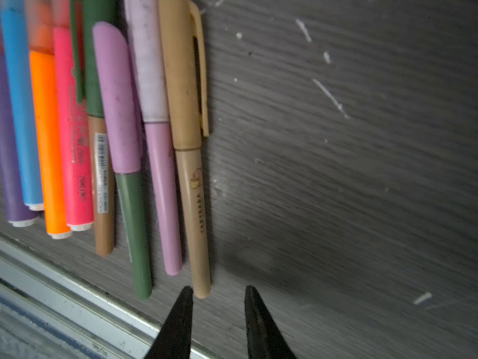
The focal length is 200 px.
[request] Compute the distance from the fingertips to the ochre pen cap at column 180, row 18. (in m) Leave out the unit.
[reply] 0.112
